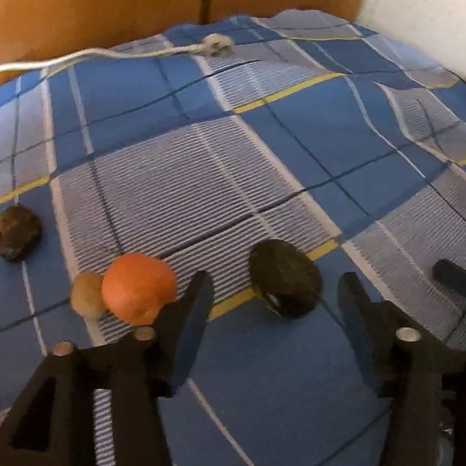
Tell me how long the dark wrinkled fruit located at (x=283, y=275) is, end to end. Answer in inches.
1.9 inches.
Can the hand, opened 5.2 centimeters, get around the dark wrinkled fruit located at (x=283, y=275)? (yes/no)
Yes.
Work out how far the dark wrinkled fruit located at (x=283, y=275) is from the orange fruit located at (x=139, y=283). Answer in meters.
0.074 meters.
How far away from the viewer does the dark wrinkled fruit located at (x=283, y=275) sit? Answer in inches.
5.9 inches.
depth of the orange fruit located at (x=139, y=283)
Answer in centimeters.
12.5 centimeters.
